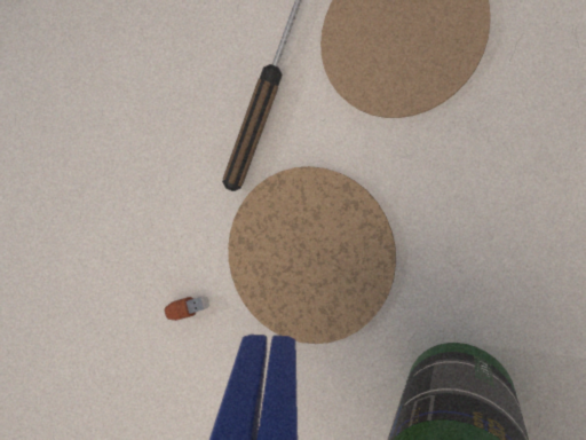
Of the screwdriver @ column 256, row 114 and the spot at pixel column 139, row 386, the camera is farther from the spot at pixel column 139, row 386.
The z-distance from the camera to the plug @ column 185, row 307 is 0.27 m.
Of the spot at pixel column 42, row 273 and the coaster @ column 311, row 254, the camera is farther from the spot at pixel column 42, row 273.
